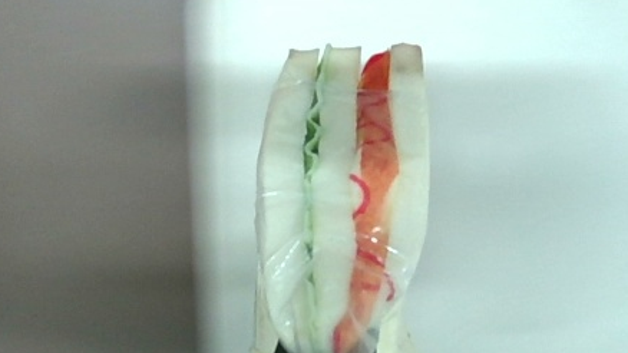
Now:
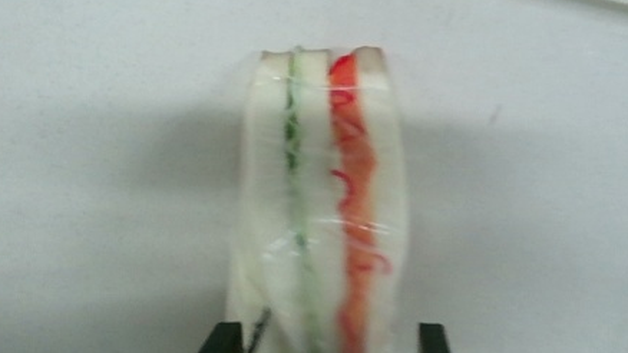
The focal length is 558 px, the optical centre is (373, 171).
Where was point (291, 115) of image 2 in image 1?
moved
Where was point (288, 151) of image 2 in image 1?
moved
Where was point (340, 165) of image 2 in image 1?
moved
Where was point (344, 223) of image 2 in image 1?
moved
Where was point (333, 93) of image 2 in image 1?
moved
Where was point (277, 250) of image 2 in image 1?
moved
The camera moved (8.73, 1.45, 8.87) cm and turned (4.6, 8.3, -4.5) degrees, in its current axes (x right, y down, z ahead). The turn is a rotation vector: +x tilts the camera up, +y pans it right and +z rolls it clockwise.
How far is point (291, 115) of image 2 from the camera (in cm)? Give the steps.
Same point in image 1: it moved, so can't triangulate
Estimated depth ≈ 17.7 cm
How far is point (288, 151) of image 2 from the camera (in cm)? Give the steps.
Same point in image 1: it moved, so can't triangulate
Estimated depth ≈ 17.6 cm
